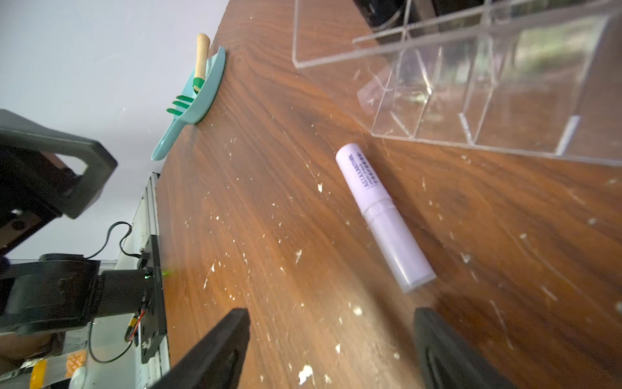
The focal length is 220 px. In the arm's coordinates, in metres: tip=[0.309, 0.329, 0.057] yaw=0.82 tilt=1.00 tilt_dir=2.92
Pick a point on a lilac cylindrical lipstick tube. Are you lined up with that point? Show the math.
Lilac cylindrical lipstick tube: pixel (405, 257)
Where the gripper would land if lowered vertically: (365, 309)
Gap right in the image: about 0.031 m
Gap up in the image: about 0.025 m
Image right, in the arm's axes = (cos(yaw), sin(yaw)) = (cos(0.82), sin(0.82)) = (0.682, 0.731)
Image up, in the arm's axes = (-sin(yaw), cos(yaw)) = (-0.731, 0.682)
Move = gap right * image right + gap up * image up = 0.031 * (0.682, 0.731) + 0.025 * (-0.731, 0.682) = (0.003, 0.040) m
New position = tip + move = (0.309, 0.329) + (0.003, 0.040) = (0.312, 0.369) m
Length of the move = sqrt(0.003^2 + 0.040^2) = 0.040 m
Lined up (within 0.02 m)? 0.040 >= 0.02, so no
